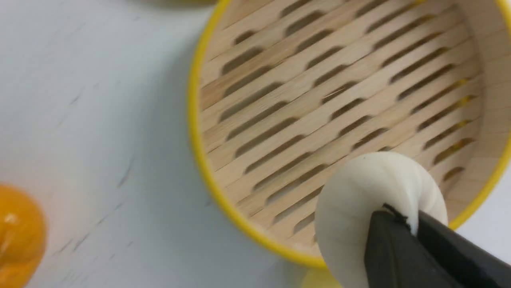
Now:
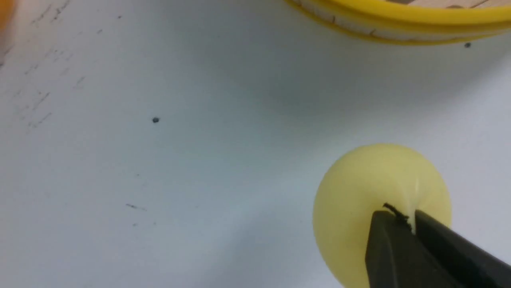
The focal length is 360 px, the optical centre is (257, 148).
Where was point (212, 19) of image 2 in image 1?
[204, 242]
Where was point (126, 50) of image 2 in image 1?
[136, 269]
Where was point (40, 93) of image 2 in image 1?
out of view
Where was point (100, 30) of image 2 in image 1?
[114, 256]
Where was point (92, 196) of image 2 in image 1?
out of view
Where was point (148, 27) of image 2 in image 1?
[154, 251]
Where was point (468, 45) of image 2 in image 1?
hidden
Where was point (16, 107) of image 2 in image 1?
out of view
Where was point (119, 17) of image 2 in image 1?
[130, 245]
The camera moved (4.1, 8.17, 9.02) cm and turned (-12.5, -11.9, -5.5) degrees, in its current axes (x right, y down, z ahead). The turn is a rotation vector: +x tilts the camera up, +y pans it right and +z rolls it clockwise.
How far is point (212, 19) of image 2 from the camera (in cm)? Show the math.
Match in image 1: (204, 242)
Lens distortion: small
Without the rotation = (204, 242) rotated by (12.5, 11.9, 5.5) degrees = (275, 159)
Parallax in y = 159 - 19 = 140 px
Pixels from centre = 159 - 148 = 11 px
Depth = (focal length × move down - pixels from centre × move ahead) / parallax = (360 × 8.17 - 11 × 9.02) / 140 = (2941.2 - 99.22) / 140 = 2841.98 / 140 = 20.3 cm
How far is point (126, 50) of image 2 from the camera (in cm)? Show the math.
Match in image 1: (136, 269)
Lens distortion: small
Without the rotation = (136, 269) rotated by (12.5, 11.9, 5.5) degrees = (212, 175)
Parallax in y = 175 - 50 = 125 px
Pixels from centre = 175 - 148 = 27 px
Depth = (focal length × move down - pixels from centre × move ahead) / parallax = (360 × 8.17 - 27 × 9.02) / 125 = (2941.2 - 243.54) / 125 = 2697.66 / 125 = 21.6 cm
